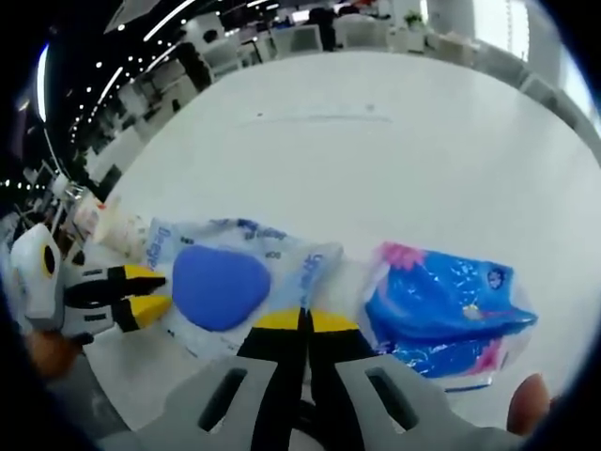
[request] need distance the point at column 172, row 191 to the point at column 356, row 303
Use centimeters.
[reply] 30.5 centimetres.
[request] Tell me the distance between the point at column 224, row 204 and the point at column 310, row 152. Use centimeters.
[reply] 11.8 centimetres.
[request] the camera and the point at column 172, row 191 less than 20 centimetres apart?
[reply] Nope.
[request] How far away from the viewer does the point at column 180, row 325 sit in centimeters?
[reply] 13.9 centimetres.
